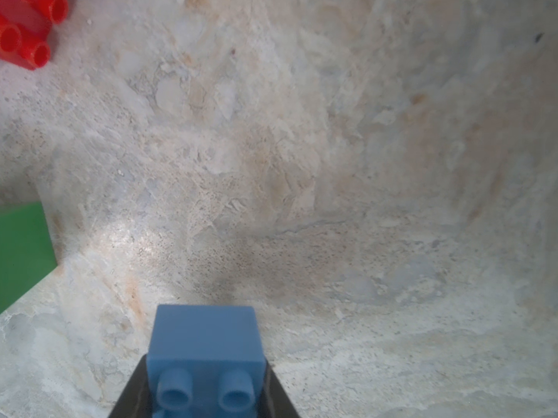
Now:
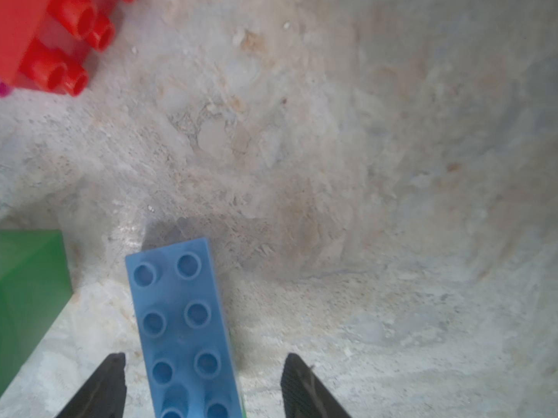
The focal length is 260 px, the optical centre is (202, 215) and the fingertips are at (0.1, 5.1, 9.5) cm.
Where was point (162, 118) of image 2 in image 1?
[121, 82]
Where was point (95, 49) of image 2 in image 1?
[53, 24]
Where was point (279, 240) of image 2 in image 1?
[248, 194]
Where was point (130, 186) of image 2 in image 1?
[98, 152]
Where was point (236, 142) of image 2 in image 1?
[192, 98]
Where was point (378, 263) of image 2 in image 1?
[355, 210]
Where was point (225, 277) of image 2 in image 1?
[199, 237]
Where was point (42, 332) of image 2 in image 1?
[21, 294]
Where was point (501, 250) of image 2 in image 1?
[490, 185]
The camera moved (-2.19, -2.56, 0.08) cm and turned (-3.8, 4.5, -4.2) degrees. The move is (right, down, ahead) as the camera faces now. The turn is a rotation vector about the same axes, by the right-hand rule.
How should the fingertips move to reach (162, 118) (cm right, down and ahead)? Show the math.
In image 1: (121, 82)
Lens distortion: small
With the camera's turn undone = (121, 82) rotated by (3.8, -4.5, 4.2) degrees = (106, 49)
Parallax in y = 49 - 118 = -69 px
Pixels from centre = 49 - 215 = -166 px
Depth = (focal length * move down - pixels from centre * move ahead) / parallax = (260 * (-2.56) - (-166) * 0.08) / (-69) = (-665.6 - (-13.28)) / (-69) = -652.32 / (-69) = 9.5 cm
Right of the camera ≈ -1.4 cm
Down from the camera ≈ -3.3 cm
From the fingertips = (right, down, depth) - fingertips = (-1.4, -3.3, 9.5) - (0.1, 5.1, 9.5) = (-1.5, -8.4, 0.0) cm
Between the fingers? no
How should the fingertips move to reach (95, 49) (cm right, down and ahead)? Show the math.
In image 1: (53, 24)
Lens distortion: small
With the camera's turn undone = (53, 24) rotated by (3.8, -4.5, 4.2) degrees = (32, -27)
Parallax in y = -27 - 49 = -76 px
Pixels from centre = -27 - 215 = -242 px
Depth = (focal length * move down - pixels from centre * move ahead) / parallax = (260 * (-2.56) - (-242) * 0.08) / (-76) = (-665.6 - (-19.36)) / (-76) = -646.24 / (-76) = 8.5 cm
Right of the camera ≈ -3.5 cm
Down from the camera ≈ -5.1 cm
From the fingertips = (right, down, depth) - fingertips = (-3.5, -5.1, 8.5) - (0.1, 5.1, 9.5) = (-3.6, -10.2, -1.0) cm
Between the fingers? no
